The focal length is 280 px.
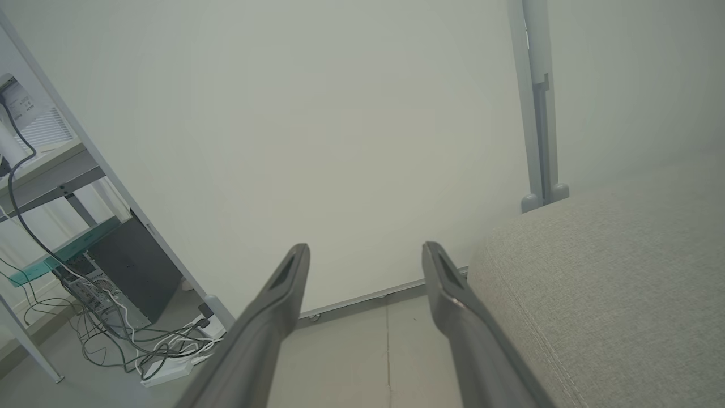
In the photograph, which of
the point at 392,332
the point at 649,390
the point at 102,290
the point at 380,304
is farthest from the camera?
the point at 102,290

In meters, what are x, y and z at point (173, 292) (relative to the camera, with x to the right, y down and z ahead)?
(-1.121, 0.384, 1.607)

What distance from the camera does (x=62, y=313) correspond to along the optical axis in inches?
73.08

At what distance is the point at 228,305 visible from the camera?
868 mm

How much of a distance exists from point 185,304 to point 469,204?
1.475 m

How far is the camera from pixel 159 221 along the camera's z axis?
0.732 meters

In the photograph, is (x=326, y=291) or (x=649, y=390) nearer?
(x=649, y=390)

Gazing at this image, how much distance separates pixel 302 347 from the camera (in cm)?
86.7

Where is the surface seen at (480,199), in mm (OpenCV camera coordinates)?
(298, -71, 706)

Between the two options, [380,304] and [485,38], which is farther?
[380,304]

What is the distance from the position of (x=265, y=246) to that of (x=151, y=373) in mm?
726

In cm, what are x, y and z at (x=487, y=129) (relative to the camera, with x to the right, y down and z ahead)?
(28.2, -22.4, 62.7)

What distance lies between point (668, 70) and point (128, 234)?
2165 millimetres

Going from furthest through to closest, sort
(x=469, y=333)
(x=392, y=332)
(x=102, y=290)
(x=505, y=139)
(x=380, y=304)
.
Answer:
(x=102, y=290) → (x=380, y=304) → (x=392, y=332) → (x=505, y=139) → (x=469, y=333)

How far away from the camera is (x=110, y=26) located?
525 mm

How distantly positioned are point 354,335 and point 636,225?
2.301 ft

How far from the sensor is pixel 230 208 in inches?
28.12

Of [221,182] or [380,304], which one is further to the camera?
[380,304]

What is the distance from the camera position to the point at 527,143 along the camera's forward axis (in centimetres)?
64.1

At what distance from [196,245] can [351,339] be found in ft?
1.701

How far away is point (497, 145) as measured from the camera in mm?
644

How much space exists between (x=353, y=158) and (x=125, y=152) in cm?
54.6

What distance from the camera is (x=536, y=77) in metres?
0.579
